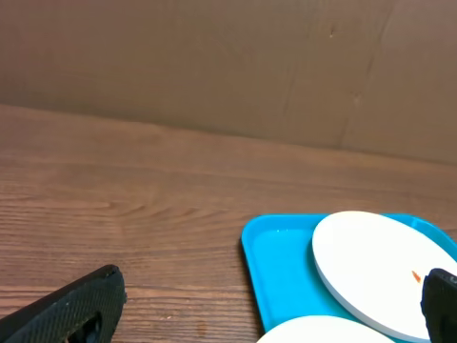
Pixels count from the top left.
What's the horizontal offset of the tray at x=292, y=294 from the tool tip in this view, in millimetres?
Looks like 20 mm to the right.

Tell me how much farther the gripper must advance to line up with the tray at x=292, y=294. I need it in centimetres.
The tray at x=292, y=294 is 15.2 cm ahead.

